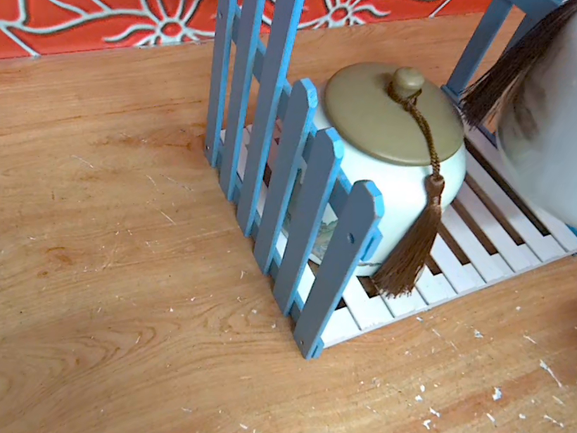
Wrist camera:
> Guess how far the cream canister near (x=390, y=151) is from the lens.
Maybe 0.310 m.
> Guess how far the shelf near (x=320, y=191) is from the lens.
0.262 m from the camera.
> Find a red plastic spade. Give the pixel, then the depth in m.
I don't see the red plastic spade anywhere in the frame.
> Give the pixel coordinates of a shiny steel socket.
This image doesn't seem to have a shiny steel socket in it.
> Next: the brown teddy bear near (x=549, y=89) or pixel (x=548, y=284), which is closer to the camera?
I'd need a view that shows the brown teddy bear, and this one doesn't.
